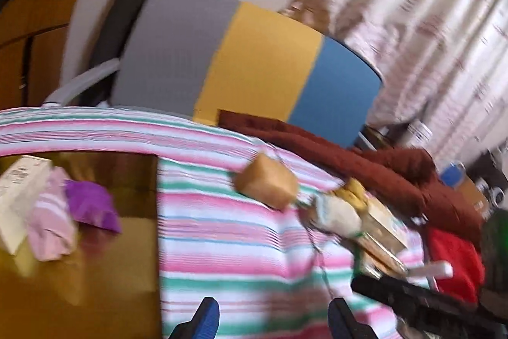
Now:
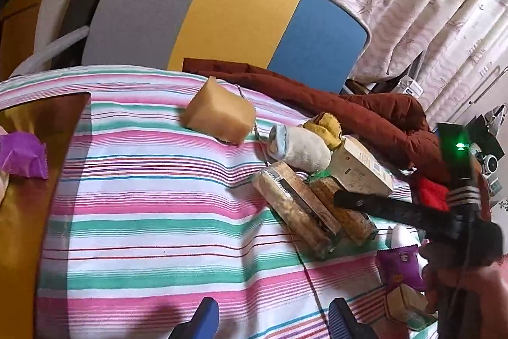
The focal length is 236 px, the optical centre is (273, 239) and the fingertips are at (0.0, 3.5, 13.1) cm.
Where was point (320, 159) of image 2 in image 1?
[352, 228]
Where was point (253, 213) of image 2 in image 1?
[302, 275]
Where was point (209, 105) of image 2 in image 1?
[262, 178]
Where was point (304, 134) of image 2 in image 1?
[339, 205]
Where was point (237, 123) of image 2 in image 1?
[284, 193]
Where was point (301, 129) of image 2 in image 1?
[336, 199]
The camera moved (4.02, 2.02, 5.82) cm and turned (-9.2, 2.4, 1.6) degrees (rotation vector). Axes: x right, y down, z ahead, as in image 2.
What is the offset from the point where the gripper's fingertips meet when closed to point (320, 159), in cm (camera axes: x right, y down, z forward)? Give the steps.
In image 1: (352, 228)
Lens distortion: too large to triangulate
Depth ≈ 26.4 cm
Right of the camera ≈ 5.6 cm
Down from the camera ≈ -9.4 cm
Offset = (right, down, depth) - fingertips = (5.6, -9.4, 26.4) - (0.0, 3.5, 13.1) = (5.6, -12.9, 13.3) cm
Between the fingers? no
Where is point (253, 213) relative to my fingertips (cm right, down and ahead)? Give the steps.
In image 1: (302, 275)
Lens distortion: small
With the camera's turn undone = (302, 275) rotated by (9.2, -2.4, -1.6) degrees = (292, 236)
Parallax in x = 292 - 253 = 39 px
Pixels from centre = 292 - 273 = 19 px
Depth = (focal length × move right - pixels from centre × move ahead) / parallax = (236 × 4.02 - 19 × 5.82) / 39 = (948.72 - 110.58) / 39 = 838.14 / 39 = 21.5 cm
Right of the camera = (x - centre x) × depth / focal length = (253 - 273) × 21.5 / 236 = -1.8 cm
Down from the camera = (y - centre y) × depth / focal length = (213 - 239) × 21.5 / 236 = -2.4 cm
Offset = (right, down, depth) - fingertips = (-1.8, -2.4, 21.5) - (0.0, 3.5, 13.1) = (-1.8, -5.9, 8.4) cm
Between the fingers? no
